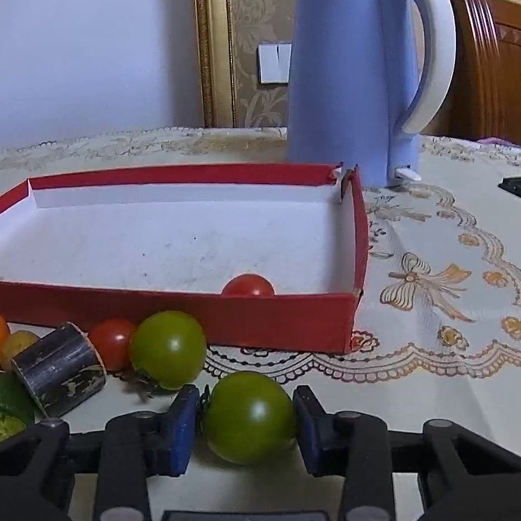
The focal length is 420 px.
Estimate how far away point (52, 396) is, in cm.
15.6
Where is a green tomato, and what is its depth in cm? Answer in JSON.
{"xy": [249, 418], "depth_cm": 12.1}
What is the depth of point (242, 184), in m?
0.344
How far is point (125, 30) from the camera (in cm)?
81.0
